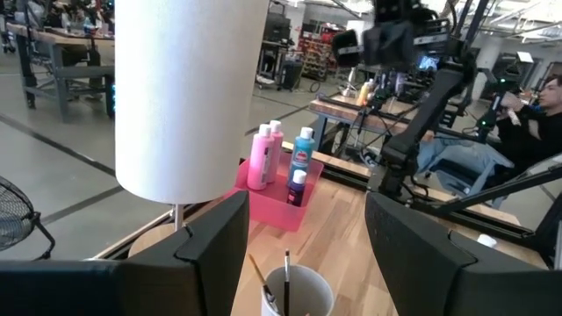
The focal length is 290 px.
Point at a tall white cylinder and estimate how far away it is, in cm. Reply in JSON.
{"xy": [188, 43], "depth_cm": 26.4}
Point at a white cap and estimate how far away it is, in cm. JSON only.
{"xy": [307, 131], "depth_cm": 70.1}
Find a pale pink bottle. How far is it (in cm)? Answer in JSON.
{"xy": [262, 145], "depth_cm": 66.5}
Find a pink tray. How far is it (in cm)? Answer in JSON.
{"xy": [272, 211], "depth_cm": 58.1}
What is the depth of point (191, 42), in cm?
26.4
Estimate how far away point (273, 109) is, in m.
4.458
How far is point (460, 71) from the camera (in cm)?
72.3
